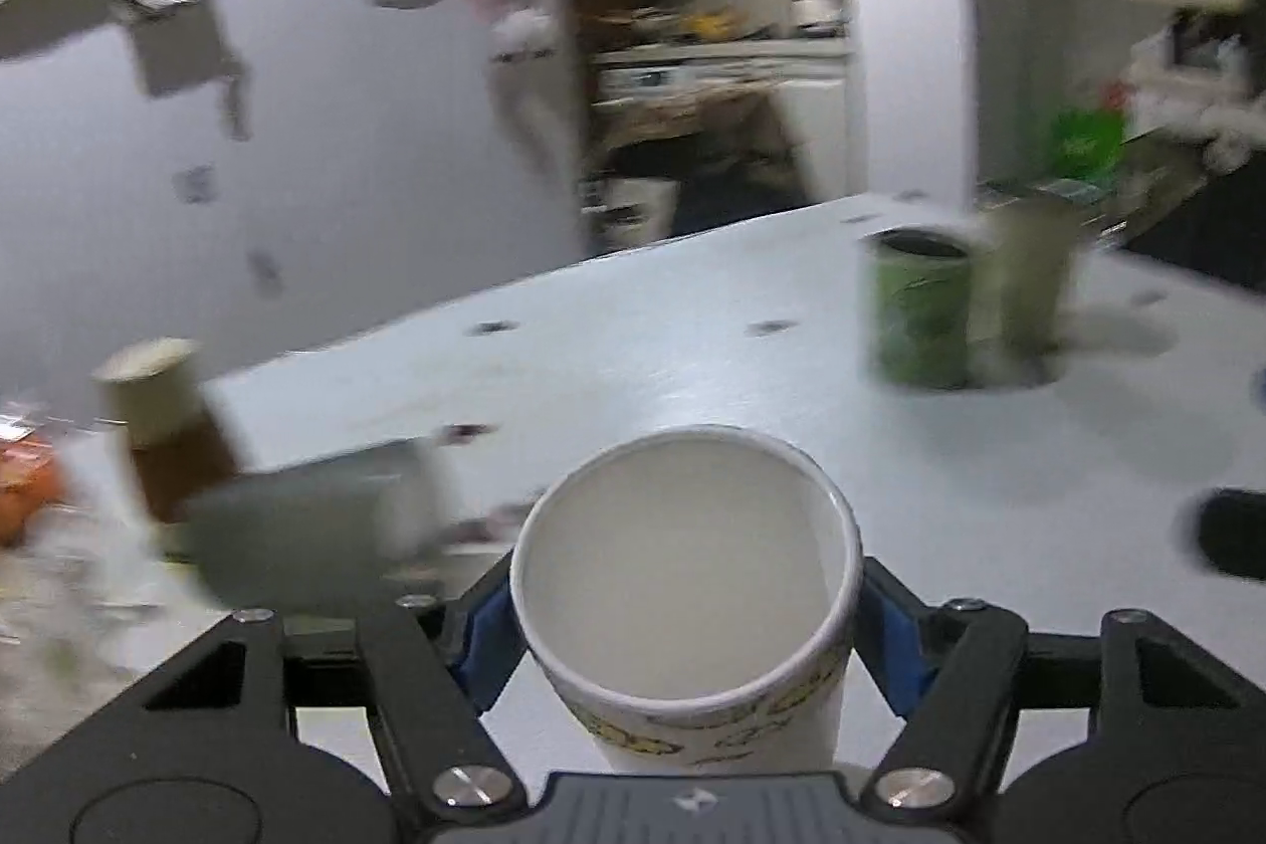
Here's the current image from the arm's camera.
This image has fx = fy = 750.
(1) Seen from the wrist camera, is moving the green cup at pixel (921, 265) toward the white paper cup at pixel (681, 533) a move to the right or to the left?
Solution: left
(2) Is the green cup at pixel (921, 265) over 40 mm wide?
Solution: yes
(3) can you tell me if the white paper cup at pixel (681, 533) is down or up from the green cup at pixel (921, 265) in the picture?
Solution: down
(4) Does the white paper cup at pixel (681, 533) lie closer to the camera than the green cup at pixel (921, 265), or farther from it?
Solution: closer
